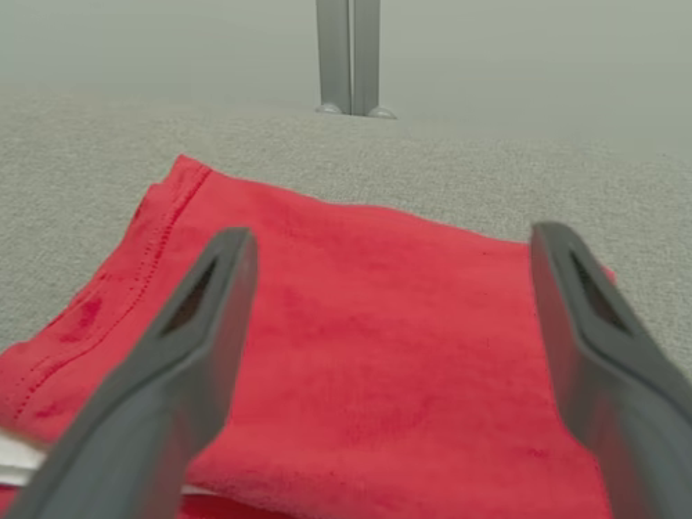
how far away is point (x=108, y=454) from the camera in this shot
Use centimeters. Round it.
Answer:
around 7 cm
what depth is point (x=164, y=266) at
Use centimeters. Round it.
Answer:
around 28 cm
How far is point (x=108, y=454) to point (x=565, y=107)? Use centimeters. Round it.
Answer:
around 78 cm
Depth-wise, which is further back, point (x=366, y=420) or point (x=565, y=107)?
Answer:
point (x=565, y=107)
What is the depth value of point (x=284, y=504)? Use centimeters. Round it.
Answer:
around 20 cm
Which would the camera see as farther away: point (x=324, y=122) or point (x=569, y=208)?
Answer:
point (x=324, y=122)
